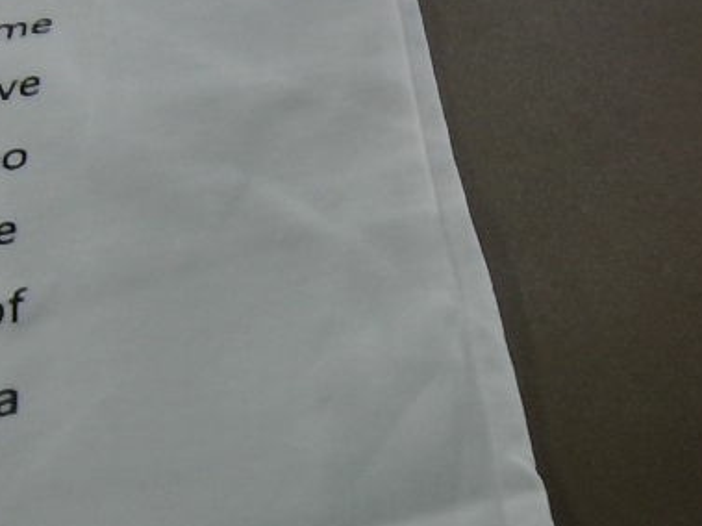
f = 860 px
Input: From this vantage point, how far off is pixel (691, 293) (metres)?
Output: The estimated depth of pixel (691, 293) from the camera is 0.185 m.
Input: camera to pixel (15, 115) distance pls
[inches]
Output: From the lens, pixel (15, 115) is about 9.2 in away.
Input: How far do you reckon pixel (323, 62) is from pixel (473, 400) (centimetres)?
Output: A string stretched from pixel (323, 62) to pixel (473, 400) would measure 10.2 cm.
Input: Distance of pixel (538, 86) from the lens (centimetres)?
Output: The camera is separated from pixel (538, 86) by 22.0 cm.
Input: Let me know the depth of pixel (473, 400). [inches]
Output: Looking through the camera, pixel (473, 400) is about 7.0 in away.
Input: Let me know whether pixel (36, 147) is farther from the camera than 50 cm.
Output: no
